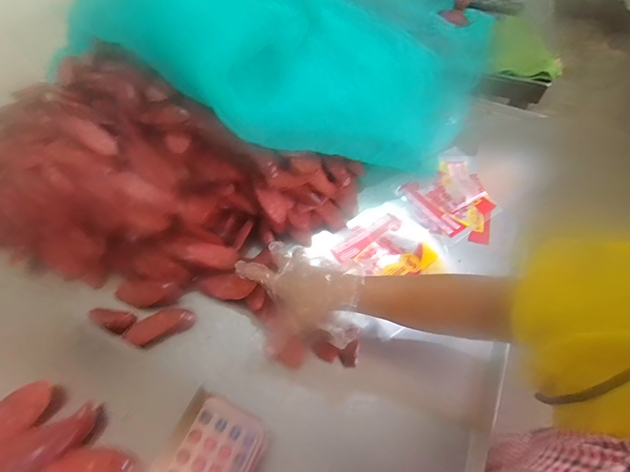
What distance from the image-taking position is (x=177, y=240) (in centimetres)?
52.3

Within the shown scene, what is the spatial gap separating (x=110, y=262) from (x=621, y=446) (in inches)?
23.85

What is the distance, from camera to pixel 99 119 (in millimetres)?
496

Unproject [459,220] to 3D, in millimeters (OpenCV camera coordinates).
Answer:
(250, -27, 610)

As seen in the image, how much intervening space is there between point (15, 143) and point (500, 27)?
1.118m

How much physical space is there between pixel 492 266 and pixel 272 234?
35.6 centimetres

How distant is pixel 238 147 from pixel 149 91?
0.451ft

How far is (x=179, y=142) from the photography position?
1.632ft

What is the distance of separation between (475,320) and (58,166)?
22.26 inches

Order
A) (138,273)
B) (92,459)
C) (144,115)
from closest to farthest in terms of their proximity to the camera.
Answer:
(92,459), (144,115), (138,273)

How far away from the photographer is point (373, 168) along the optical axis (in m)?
0.638

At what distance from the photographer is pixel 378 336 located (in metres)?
0.494

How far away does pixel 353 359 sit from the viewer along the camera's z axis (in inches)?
19.02

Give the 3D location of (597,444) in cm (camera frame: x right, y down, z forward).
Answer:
(17.0, 12.6, 21.2)

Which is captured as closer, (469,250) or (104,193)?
(104,193)

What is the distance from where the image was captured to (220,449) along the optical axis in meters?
0.360

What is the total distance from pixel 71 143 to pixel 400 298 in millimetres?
481

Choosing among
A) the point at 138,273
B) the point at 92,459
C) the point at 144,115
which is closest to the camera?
the point at 92,459

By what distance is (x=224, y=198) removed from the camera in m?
0.544

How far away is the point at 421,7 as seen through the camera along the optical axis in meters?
0.935

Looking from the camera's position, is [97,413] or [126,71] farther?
[126,71]

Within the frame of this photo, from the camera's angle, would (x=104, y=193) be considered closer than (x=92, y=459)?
No

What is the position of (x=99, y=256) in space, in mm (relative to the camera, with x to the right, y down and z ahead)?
(-333, 32, 545)
